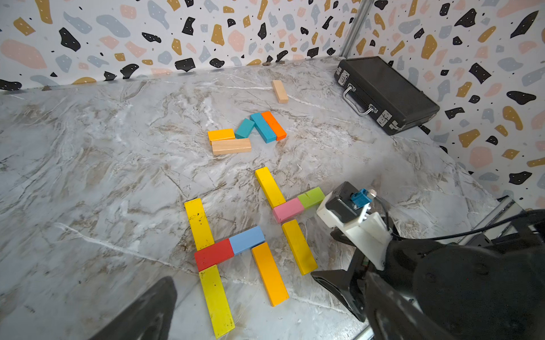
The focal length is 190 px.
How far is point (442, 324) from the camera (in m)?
0.123
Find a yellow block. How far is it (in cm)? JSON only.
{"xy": [271, 278], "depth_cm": 31.6}
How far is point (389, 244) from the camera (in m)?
0.225
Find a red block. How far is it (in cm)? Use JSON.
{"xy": [216, 253], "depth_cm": 32.1}
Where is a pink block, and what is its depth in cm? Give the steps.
Position in the image: (292, 208)
Opposite edges: (274, 216), (300, 203)
Size in pixels = sqrt((300 - 274)^2 + (216 - 203)^2) = 29 px
Actual size ≈ 6.2 cm
Depth = focal length * actual size / size in pixels = 190 * 6.2 / 29 = 40.6 cm
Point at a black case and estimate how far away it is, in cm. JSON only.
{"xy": [404, 108], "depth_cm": 56.1}
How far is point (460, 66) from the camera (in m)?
0.562
